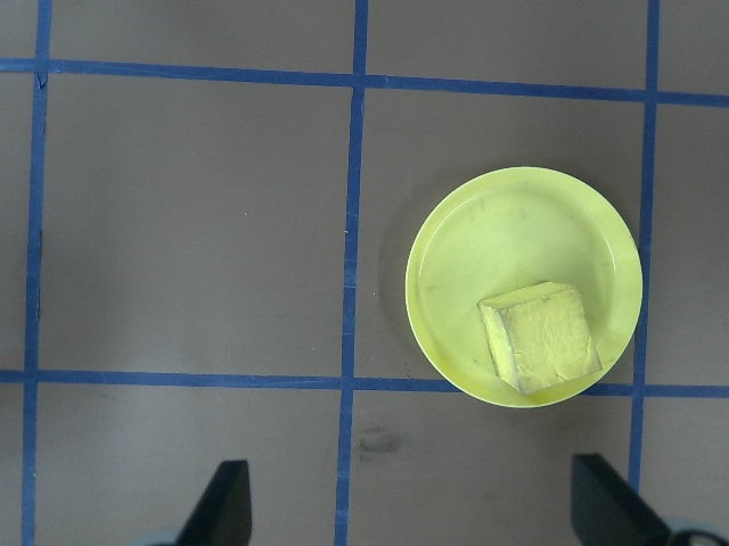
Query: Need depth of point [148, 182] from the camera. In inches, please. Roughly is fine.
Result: 16 inches
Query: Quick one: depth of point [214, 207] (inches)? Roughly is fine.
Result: 16 inches
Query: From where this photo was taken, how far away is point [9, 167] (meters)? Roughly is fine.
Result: 0.40 meters
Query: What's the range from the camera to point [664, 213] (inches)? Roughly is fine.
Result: 17 inches
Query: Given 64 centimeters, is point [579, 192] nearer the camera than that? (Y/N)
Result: Y
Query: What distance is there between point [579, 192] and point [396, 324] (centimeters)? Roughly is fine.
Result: 17 centimeters
